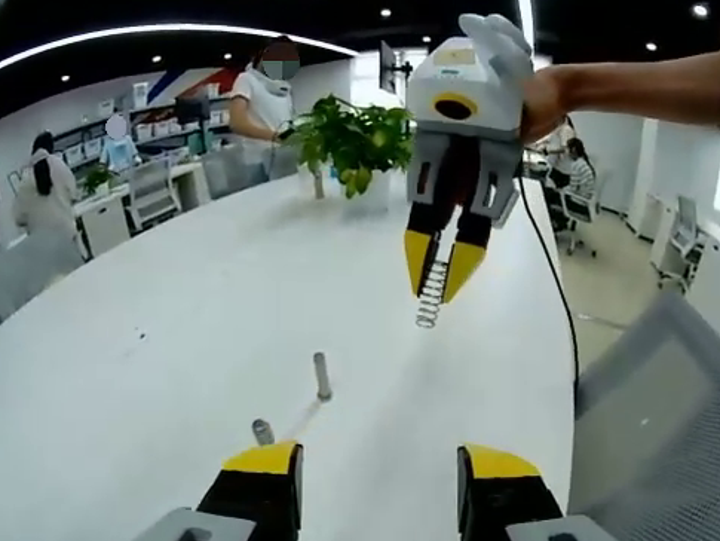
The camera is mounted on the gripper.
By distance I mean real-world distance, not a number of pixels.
Please estimate how far the spot at 187,121 lies from the spot at 330,451. Reply in plain English.
The 3D distance between the spot at 187,121 and the spot at 330,451 comes to 433.7 cm.

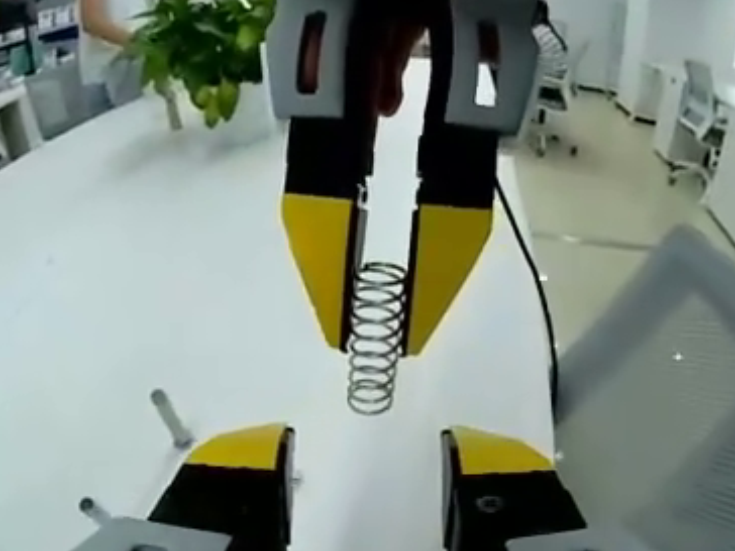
Please estimate how far the spot at 588,212 lies from the spot at 431,299. Reply in plain English.
The 3D distance between the spot at 588,212 and the spot at 431,299 comes to 239.1 cm.

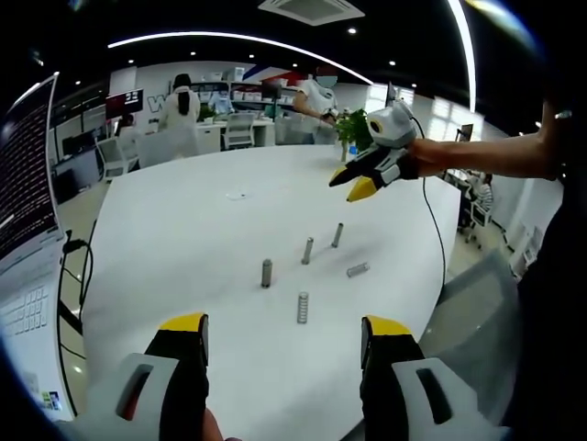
Please estimate how far the spot at 400,330 lies from the spot at 401,93. Reply in plain English.
The 3D distance between the spot at 400,330 and the spot at 401,93 comes to 692.5 cm.

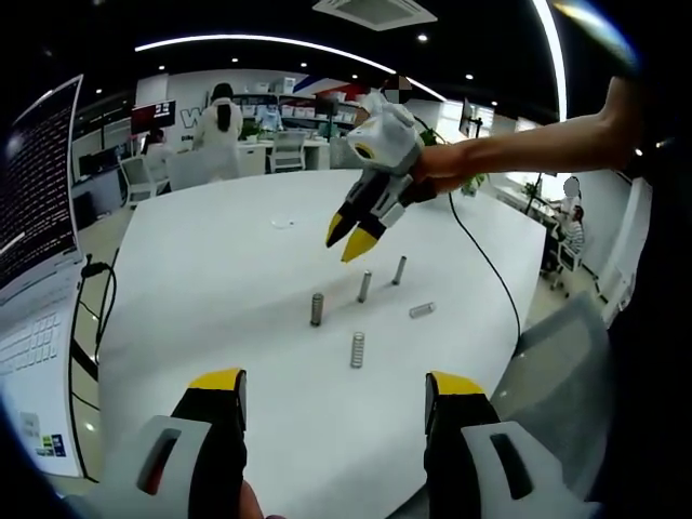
Please estimate how far the spot at 401,383 lies from the spot at 231,169. Reply in plain English.
The 3D distance between the spot at 401,383 and the spot at 231,169 comes to 137.1 cm.

